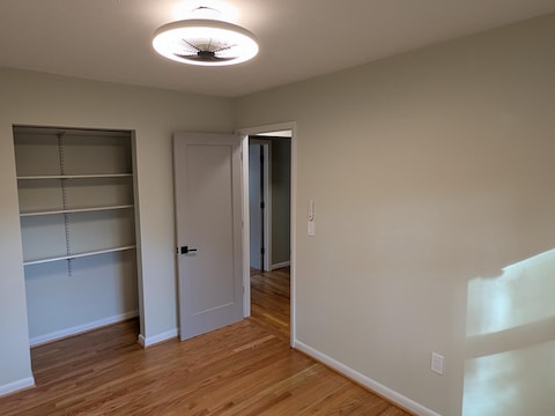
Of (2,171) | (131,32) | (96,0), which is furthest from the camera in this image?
(2,171)

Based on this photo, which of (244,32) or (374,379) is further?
(374,379)

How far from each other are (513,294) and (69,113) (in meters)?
3.31

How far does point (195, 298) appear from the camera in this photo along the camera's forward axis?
3.69m

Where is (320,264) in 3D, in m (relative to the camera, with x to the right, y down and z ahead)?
(0.37, 0.49, 3.21)

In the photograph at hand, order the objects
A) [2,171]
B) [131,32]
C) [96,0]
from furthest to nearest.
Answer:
[2,171] > [131,32] > [96,0]

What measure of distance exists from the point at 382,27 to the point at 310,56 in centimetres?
57

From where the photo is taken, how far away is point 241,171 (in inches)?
154

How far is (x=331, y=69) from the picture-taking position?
2858 mm

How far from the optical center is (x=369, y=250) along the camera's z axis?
2.85m

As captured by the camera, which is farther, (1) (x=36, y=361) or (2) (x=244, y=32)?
(1) (x=36, y=361)

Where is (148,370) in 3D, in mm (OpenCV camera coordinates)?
(-1122, 1409, 3053)

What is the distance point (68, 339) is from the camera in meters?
3.52

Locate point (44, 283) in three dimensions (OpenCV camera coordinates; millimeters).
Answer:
(-2315, 753, 3395)

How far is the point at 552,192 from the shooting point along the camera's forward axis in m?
2.01

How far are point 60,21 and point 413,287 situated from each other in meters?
2.66

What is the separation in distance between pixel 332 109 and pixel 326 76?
0.27m

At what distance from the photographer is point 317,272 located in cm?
325

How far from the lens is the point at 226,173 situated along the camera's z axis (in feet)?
12.4

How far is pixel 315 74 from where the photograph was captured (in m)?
2.99

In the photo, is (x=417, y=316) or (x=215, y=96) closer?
(x=417, y=316)

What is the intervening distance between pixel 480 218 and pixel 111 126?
9.37 ft

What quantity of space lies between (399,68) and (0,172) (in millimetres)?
2932
